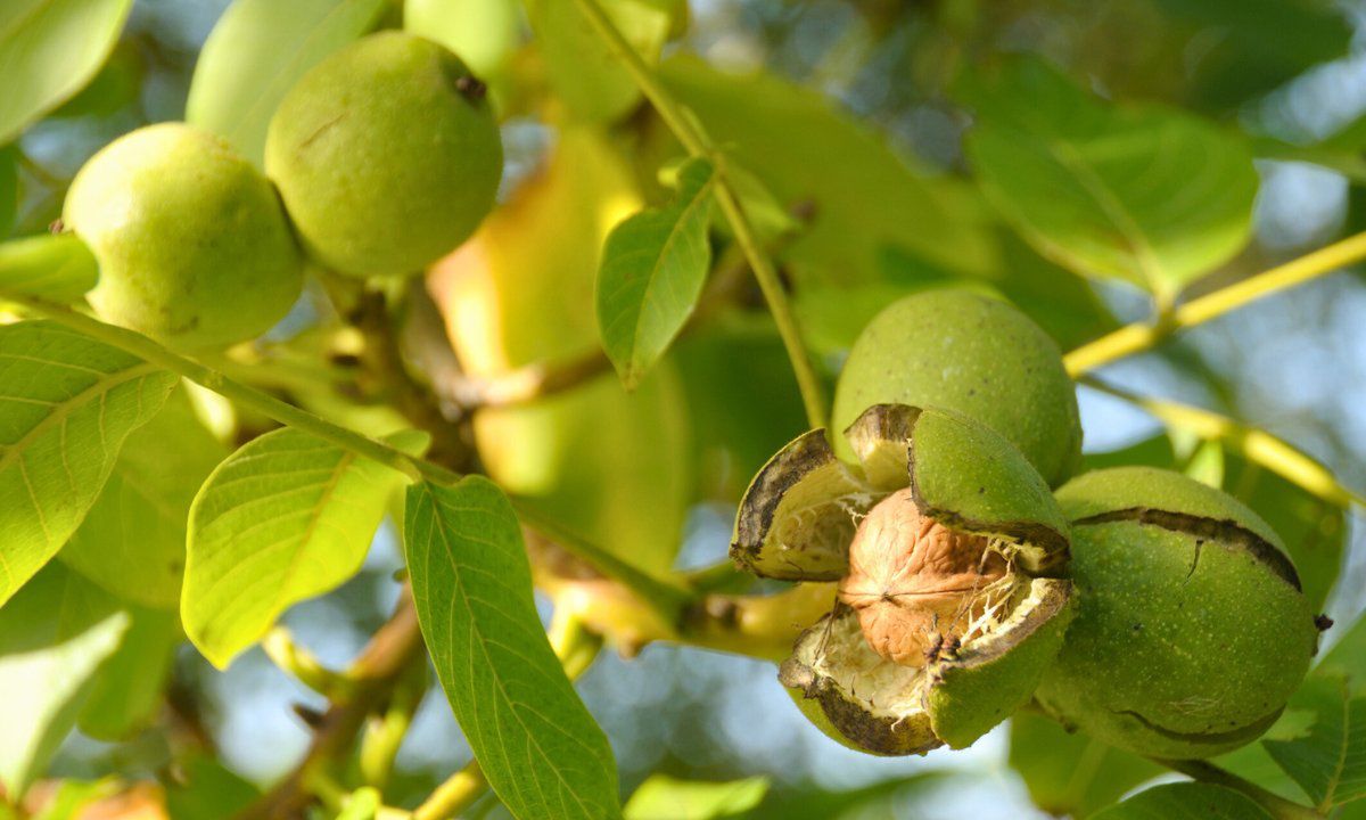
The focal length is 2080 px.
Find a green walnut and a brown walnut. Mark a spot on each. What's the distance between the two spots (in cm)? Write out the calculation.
Green walnut: at (911, 576), depth ≈ 35.4 cm
Brown walnut: at (915, 581), depth ≈ 35.3 cm
Gap across the image ≈ 0.1 cm
Depth gap = 35.4 - 35.3 = 0.1 cm
Total distance = sqrt(gap across the image^2 + depth gap^2) = sqrt(0.1^2 + 0.1^2) = 0.1 cm
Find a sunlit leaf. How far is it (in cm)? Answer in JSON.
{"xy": [1109, 179], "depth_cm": 50.3}
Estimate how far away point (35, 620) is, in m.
0.436
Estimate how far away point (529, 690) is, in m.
0.371
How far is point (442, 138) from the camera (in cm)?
39.7
